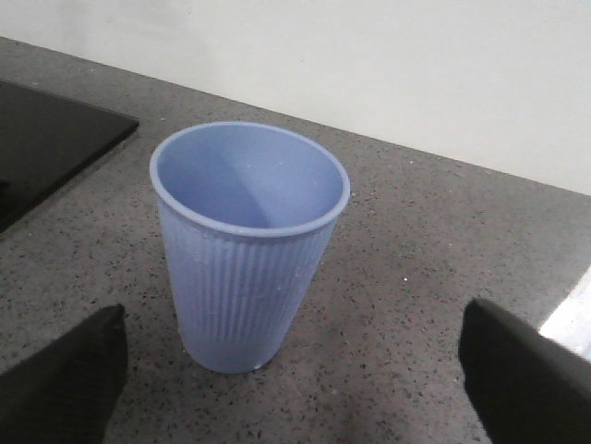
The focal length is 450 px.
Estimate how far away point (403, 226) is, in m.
0.363
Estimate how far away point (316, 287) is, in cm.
29.4
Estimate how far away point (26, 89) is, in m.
0.416
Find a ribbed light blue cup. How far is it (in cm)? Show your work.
Position in the image: (253, 196)
Endpoints: (239, 122), (280, 342)
Size in pixels = √((280 − 239)² + (342 − 122)²) = 224 px
Actual size ≈ 11.3 cm
Distance = focal length × actual size ÷ size in pixels = 450 × 11.3 ÷ 224 = 22.7 cm
